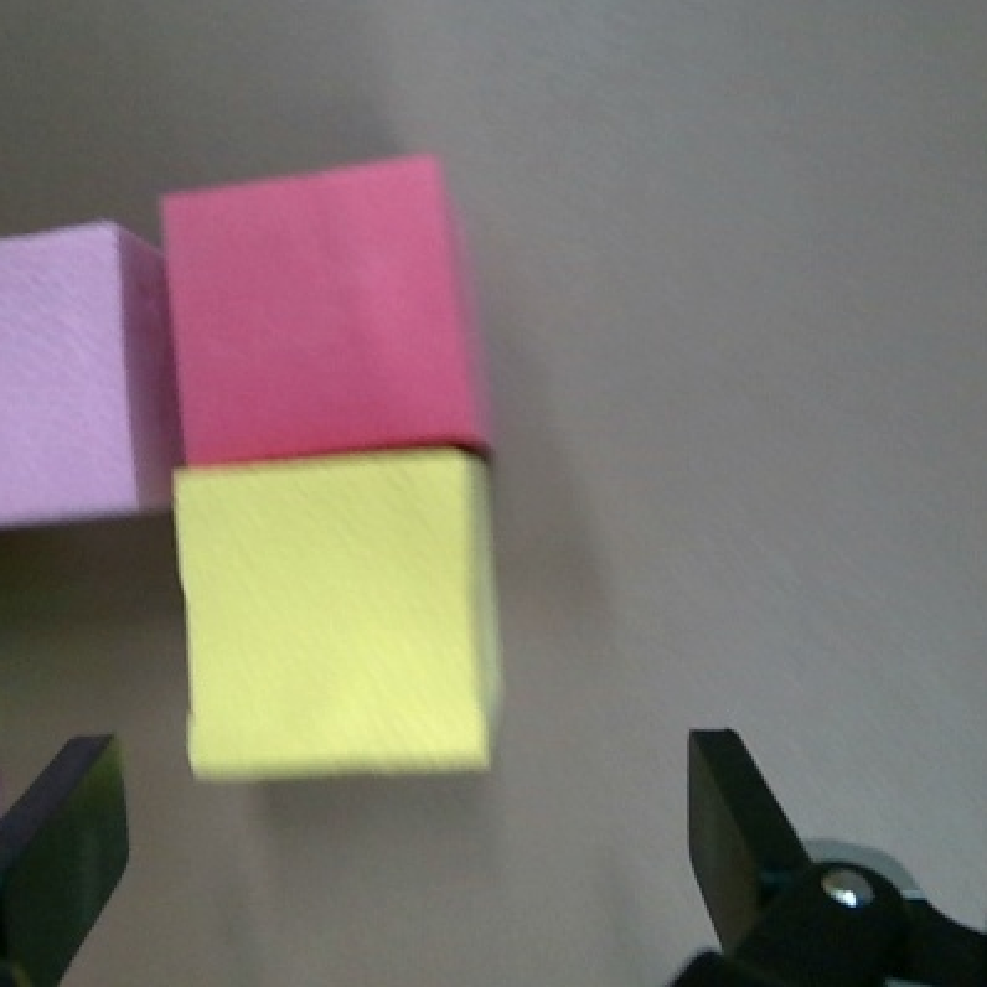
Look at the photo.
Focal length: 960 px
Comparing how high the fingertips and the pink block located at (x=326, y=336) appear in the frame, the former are lower.
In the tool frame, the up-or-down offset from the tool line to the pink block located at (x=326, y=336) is 6.8 cm up.
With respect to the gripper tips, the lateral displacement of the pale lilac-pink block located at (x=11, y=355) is 8.1 cm left.
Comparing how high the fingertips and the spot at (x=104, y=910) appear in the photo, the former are higher.
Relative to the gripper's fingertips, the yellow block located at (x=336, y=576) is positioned 1.5 cm left, 2.3 cm up and 2.1 cm forward.
